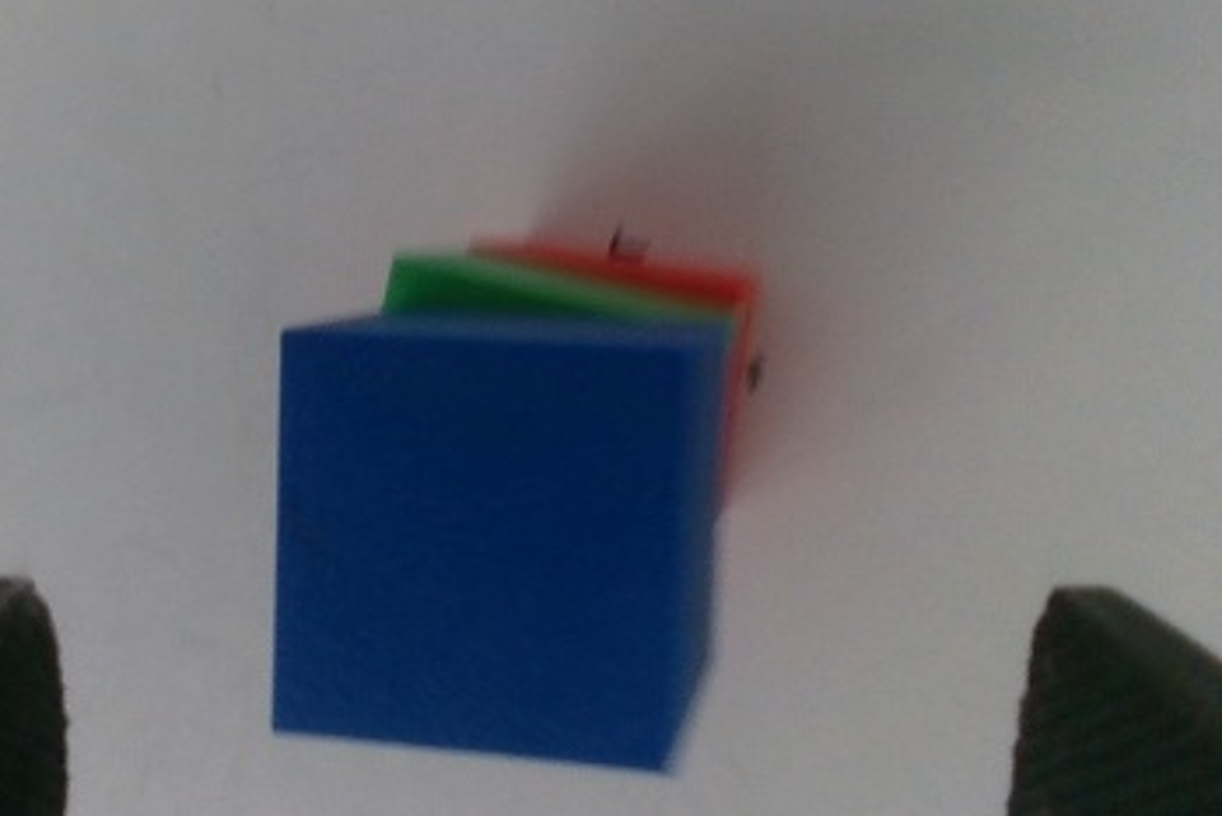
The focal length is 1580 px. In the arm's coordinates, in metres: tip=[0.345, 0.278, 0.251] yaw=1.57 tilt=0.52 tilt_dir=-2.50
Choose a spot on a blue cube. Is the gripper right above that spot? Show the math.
Blue cube: pixel (495, 590)
Spot straight below the gripper: (727, 559)
Error right in the picture ≈ -0.026 m
Error up in the picture ≈ -0.003 m
Picture right, in the arm's axes = (cos(yaw), sin(yaw)) = (cos(1.57), sin(1.57)) = (0.001, 1.000)
Picture up, in the arm's axes = (-sin(yaw), cos(yaw)) = (-1.000, 0.001)
Move = error right × picture right + error up × picture up = -0.026 × (0.001, 1.000) + (-0.003) × (-1.000, 0.001) = (0.003, -0.026) m
New position = tip + move = (0.345, 0.278) + (0.003, -0.026) = (0.348, 0.252) m
Length of the move = √(0.003² + (-0.026)²) = 0.026 m
Lined up (within 0.02 m)? 0.026 ≥ 0.02, so no
